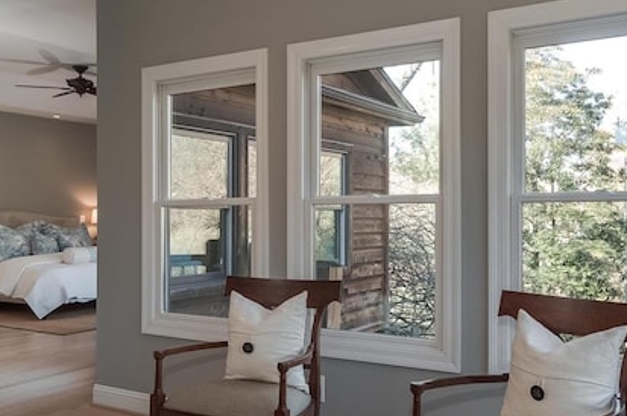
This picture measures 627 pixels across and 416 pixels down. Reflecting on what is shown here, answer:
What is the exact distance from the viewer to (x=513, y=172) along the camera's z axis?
265cm

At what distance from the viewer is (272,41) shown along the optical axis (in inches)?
129

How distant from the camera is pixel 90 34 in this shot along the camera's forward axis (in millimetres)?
5494

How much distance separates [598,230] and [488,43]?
90 centimetres

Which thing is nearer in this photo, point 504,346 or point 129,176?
point 504,346

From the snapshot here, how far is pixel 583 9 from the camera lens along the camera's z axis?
95.7 inches

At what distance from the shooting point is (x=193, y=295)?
3690 mm

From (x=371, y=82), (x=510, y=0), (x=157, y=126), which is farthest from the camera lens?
(x=157, y=126)

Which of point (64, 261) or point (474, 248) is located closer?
point (474, 248)

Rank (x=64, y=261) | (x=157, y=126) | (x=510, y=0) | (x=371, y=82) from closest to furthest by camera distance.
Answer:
(x=510, y=0), (x=371, y=82), (x=157, y=126), (x=64, y=261)

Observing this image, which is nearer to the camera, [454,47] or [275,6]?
[454,47]

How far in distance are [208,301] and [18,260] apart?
4881 millimetres

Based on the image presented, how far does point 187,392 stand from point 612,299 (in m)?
1.72

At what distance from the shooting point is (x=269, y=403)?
7.73 feet

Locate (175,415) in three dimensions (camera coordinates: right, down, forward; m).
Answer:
(-0.52, 0.78, 2.43)

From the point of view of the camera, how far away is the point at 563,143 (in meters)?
2.59

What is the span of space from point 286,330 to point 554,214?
1.22 meters

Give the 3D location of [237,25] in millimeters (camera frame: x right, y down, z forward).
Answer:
(-408, -988, 3415)

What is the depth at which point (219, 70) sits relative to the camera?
3.48 m

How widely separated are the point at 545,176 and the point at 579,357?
954 mm

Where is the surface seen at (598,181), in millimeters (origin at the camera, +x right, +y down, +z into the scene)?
(1159, -108, 2512)

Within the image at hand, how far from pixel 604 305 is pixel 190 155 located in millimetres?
2473

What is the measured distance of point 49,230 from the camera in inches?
339
